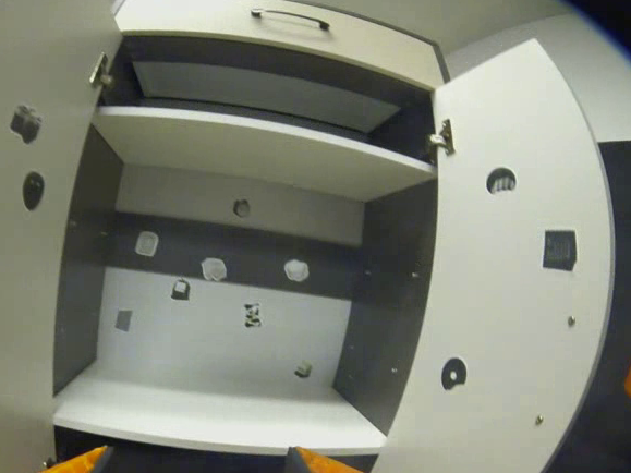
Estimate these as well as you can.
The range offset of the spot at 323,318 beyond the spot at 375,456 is 27cm.
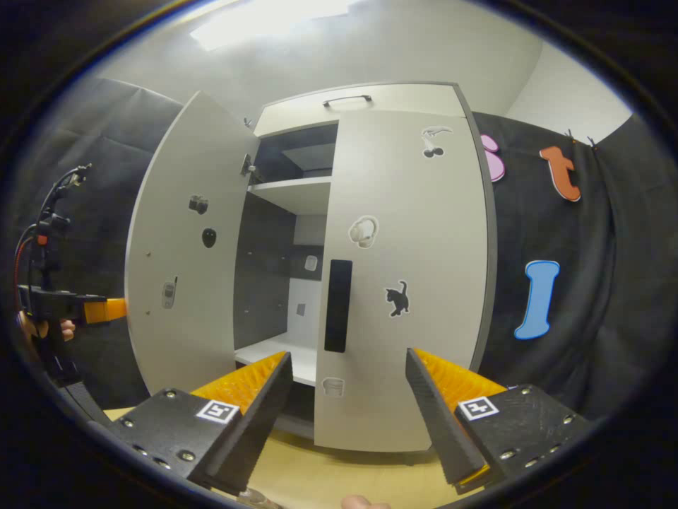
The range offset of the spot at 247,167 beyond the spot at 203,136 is 14cm.
